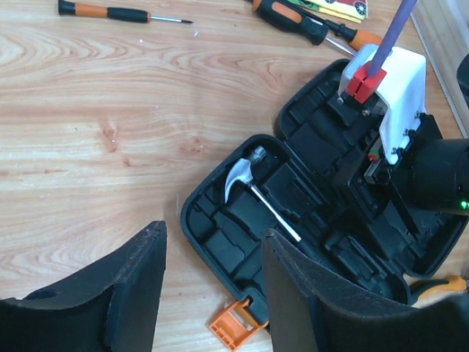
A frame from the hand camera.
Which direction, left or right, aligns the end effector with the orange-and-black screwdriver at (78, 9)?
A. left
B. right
A
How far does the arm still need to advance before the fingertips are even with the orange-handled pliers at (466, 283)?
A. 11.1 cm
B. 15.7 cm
A
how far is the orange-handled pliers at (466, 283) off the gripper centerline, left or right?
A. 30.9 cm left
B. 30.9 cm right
B
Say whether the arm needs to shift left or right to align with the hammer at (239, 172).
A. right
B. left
A
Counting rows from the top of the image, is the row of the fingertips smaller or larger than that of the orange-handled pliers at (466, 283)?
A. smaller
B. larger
A
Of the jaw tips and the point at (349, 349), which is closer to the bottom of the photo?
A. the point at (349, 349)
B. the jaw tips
A
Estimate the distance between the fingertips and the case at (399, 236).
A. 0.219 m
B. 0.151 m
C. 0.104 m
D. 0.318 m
A
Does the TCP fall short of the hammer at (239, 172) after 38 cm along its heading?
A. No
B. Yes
A
